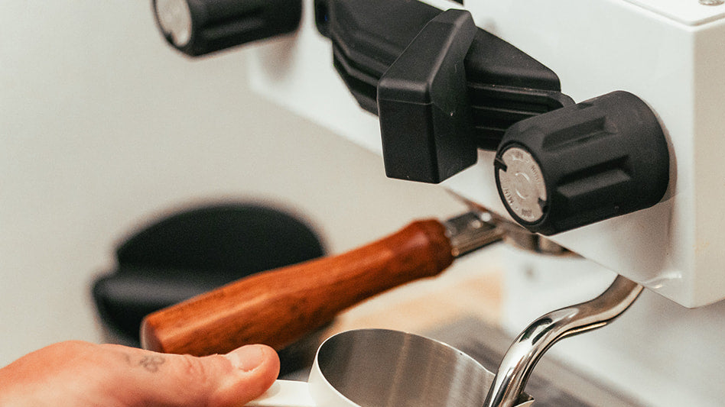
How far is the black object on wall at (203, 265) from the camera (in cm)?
145.9
